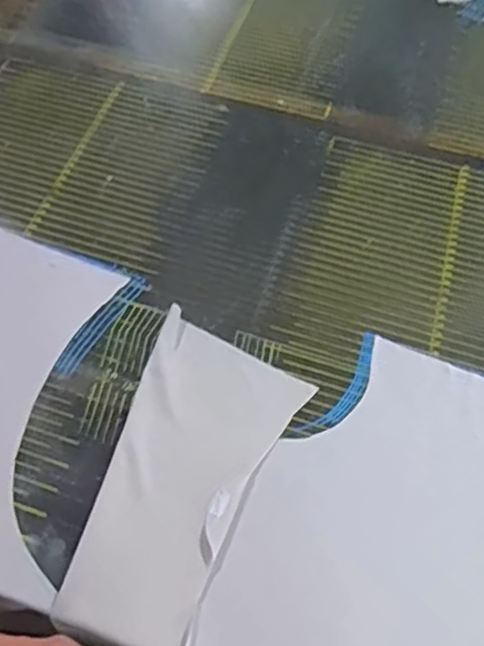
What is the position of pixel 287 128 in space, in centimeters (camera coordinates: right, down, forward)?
(5.0, -21.7, 72.3)

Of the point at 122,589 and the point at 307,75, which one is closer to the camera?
the point at 122,589

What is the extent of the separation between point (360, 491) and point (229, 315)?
0.19 metres

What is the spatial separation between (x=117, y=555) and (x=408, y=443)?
24.8cm

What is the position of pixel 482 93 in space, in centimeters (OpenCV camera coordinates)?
(28.1, -26.9, 77.4)

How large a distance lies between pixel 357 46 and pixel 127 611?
0.69 meters

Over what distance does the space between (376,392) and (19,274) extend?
339 millimetres

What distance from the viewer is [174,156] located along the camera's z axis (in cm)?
69.3

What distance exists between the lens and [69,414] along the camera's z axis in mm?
518

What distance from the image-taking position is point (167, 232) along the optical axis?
635 millimetres

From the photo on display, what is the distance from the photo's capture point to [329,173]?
0.69 m

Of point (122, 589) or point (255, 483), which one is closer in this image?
point (122, 589)

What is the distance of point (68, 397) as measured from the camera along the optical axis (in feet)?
1.74

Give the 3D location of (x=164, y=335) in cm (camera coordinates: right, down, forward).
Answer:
(-6.9, 1.1, 56.2)

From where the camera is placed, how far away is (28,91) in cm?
72.5

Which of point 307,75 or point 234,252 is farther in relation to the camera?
point 307,75

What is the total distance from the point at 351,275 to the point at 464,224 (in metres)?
0.14

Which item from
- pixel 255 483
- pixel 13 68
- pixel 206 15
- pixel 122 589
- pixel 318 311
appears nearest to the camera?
pixel 122 589

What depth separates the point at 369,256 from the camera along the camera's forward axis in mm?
634

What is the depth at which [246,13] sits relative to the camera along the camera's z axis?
33.02 inches

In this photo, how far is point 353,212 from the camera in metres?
0.66

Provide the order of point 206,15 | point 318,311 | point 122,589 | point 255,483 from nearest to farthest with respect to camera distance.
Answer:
1. point 122,589
2. point 255,483
3. point 318,311
4. point 206,15

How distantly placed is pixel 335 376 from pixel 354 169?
0.827 ft
